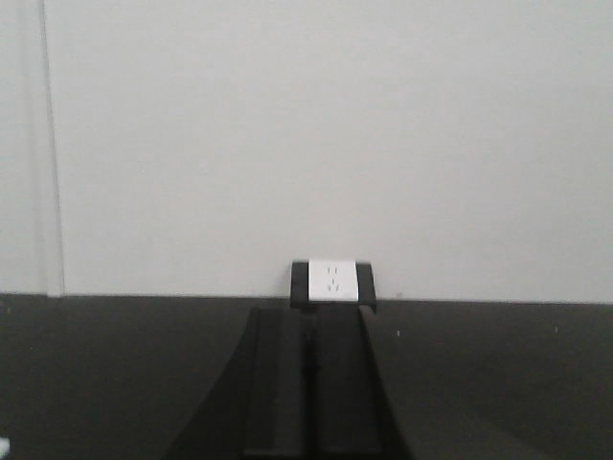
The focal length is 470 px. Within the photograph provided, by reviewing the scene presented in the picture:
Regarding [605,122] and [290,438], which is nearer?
[290,438]

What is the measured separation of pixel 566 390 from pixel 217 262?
584mm

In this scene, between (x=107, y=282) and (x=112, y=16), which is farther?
(x=107, y=282)

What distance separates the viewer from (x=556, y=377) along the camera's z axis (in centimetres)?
61.8

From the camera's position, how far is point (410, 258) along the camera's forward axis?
88.4cm

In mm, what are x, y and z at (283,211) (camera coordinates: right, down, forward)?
(-41, -5, 869)

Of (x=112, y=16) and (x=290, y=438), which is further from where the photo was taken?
(x=112, y=16)

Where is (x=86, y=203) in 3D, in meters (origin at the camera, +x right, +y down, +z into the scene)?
(-0.400, -0.019, 0.867)

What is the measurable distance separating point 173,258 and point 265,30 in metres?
0.44

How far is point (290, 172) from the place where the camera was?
85.7cm

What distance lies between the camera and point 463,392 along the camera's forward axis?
1.904ft

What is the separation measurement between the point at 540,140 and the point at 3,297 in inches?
39.77

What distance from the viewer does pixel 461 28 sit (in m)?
0.82

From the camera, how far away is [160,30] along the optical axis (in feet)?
2.68

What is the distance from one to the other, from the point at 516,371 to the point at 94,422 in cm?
51.9

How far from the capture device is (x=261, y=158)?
853 mm

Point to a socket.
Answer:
(333, 280)

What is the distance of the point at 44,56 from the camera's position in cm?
82.0
